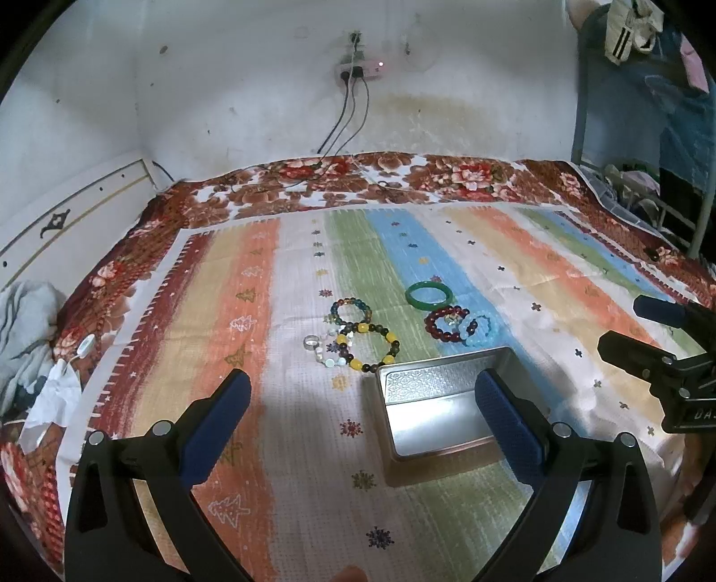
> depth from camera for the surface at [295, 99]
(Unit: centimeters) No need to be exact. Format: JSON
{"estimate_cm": 88}
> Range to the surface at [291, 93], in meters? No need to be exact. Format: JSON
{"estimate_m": 0.86}
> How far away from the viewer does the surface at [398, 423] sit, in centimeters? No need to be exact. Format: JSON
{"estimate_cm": 26}
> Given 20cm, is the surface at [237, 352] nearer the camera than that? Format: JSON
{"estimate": false}
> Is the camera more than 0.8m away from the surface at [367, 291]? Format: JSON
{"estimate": false}
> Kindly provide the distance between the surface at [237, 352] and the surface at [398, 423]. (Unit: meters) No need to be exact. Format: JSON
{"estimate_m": 0.23}
